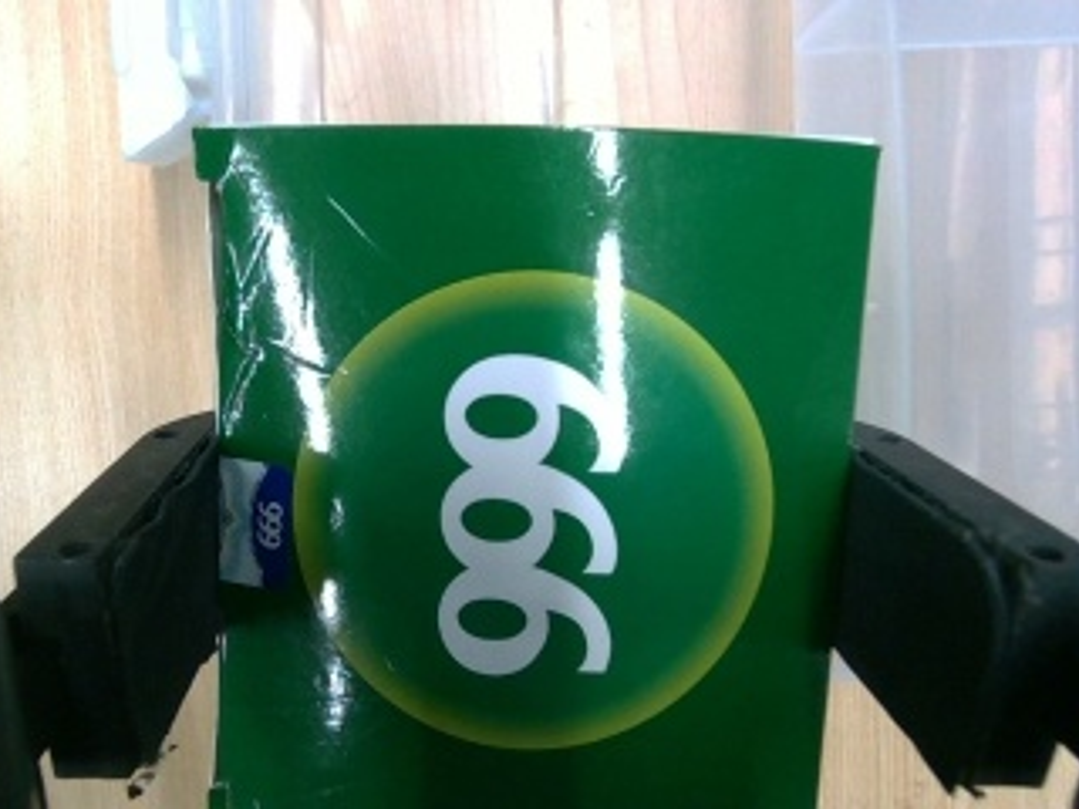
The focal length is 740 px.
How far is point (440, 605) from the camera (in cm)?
8.3
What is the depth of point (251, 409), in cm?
8.3
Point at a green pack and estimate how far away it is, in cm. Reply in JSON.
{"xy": [541, 311], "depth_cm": 7.9}
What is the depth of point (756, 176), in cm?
7.7
